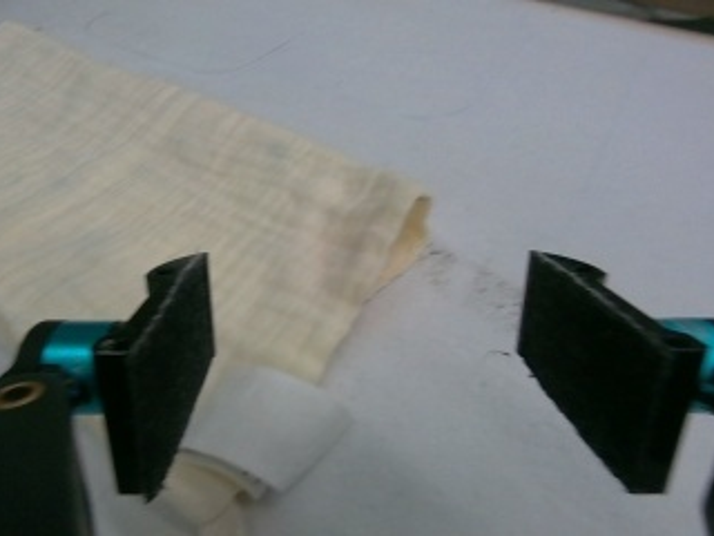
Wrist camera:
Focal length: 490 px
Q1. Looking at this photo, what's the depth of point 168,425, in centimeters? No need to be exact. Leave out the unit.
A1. 8

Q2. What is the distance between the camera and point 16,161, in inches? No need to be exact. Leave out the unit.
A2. 9

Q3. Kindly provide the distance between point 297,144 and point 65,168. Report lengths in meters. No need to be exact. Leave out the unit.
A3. 0.11

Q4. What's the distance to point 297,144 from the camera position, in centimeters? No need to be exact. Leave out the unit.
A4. 24

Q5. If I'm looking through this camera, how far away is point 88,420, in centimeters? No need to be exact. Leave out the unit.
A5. 13

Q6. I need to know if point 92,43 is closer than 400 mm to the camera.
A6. Yep.

